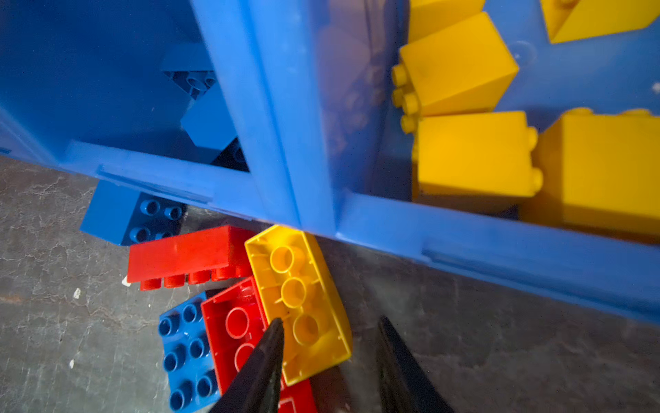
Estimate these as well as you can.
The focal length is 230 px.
**If a laser pointer's dot moved from the yellow lego at pixel x=299, y=294 to the yellow brick at pixel x=477, y=174 on a screen displaying this picture, would it travel left or right?**
Right.

**If the items were numbered upward starting from the bottom of the picture, which of the yellow brick at pixel x=477, y=174 or the yellow lego at pixel x=299, y=294 gets the larger number?**
The yellow brick.

**If an outpainting tool extended the scene outward past the yellow lego at pixel x=299, y=294, away from the yellow brick at pixel x=477, y=174, which border would grow, left or right?**
Left.

